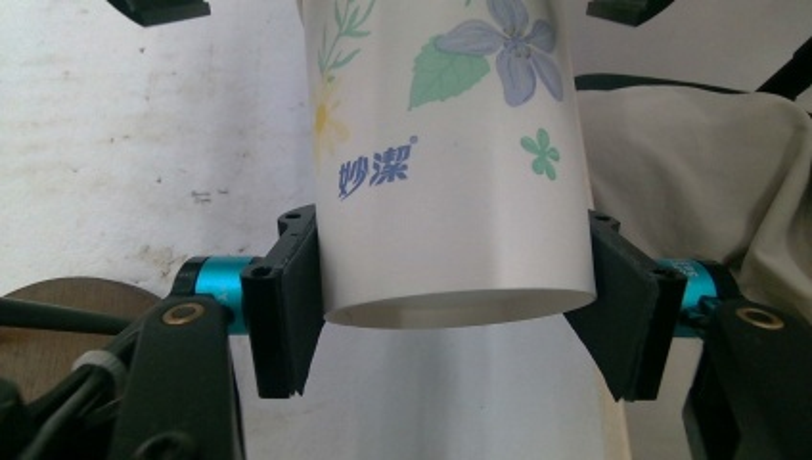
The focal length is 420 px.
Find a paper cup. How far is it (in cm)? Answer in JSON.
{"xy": [449, 148], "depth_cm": 6.2}
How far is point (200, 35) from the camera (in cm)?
20.1
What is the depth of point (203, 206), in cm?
17.9
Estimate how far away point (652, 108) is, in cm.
35.0
